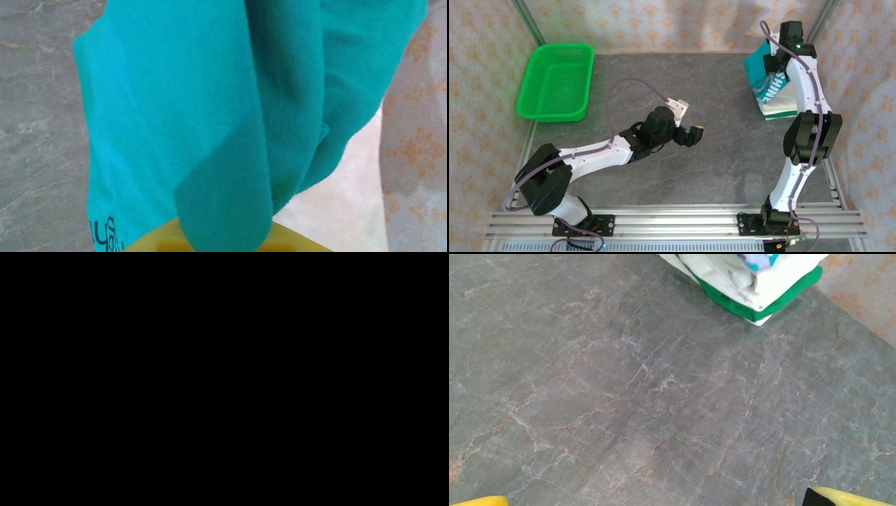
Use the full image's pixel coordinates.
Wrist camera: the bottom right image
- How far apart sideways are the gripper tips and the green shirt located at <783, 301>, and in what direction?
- 17.1 centimeters to the right.
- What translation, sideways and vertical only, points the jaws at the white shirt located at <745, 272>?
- 10.6 centimeters to the right, 4.9 centimeters up.
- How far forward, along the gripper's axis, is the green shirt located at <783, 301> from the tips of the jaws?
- Around 34.4 centimeters.
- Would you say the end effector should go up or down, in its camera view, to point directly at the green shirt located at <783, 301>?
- Up.
